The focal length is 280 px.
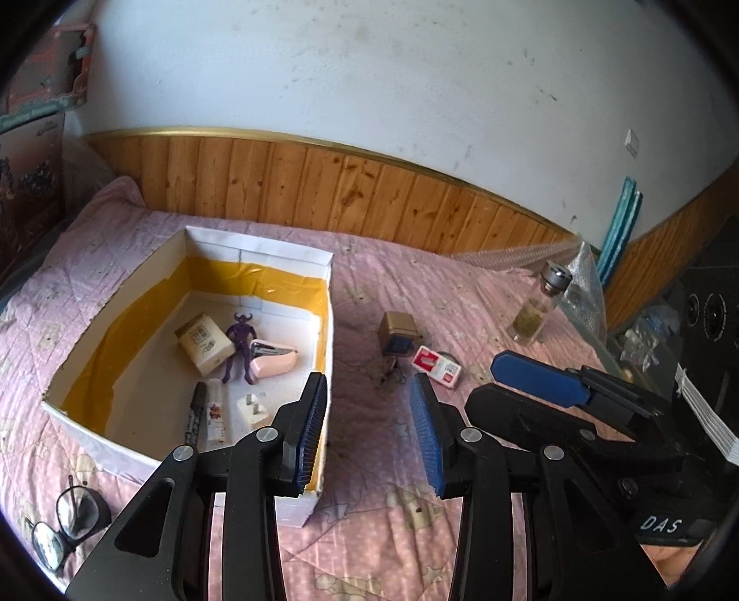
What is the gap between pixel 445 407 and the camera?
9.5cm

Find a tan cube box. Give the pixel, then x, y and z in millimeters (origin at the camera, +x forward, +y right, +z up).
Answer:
[397, 330], at (406, 45, -34)

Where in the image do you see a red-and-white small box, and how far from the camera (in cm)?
(436, 365), 40.0 cm

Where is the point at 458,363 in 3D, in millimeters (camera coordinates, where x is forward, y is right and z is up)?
(442, 152, -92)

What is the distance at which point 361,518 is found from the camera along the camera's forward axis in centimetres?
22.2

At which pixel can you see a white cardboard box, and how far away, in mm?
(258, 252), 362 mm

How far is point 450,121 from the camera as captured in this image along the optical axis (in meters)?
0.576

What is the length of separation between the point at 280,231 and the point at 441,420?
64.6 centimetres

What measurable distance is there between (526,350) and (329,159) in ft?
2.021

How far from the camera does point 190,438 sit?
22.2cm

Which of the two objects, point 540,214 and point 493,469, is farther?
point 540,214

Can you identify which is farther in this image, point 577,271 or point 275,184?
point 577,271

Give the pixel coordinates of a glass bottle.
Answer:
(538, 305)

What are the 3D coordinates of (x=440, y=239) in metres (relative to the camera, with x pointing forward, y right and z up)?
(0.776, 0.213, 0.191)

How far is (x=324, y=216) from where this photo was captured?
69.2cm

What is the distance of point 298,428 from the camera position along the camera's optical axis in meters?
0.082

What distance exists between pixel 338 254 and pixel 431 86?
475mm

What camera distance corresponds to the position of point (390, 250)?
2.360 feet

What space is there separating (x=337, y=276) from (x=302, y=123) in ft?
1.219

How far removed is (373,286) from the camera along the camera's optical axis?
0.568 metres

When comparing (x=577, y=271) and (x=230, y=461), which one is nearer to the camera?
(x=230, y=461)
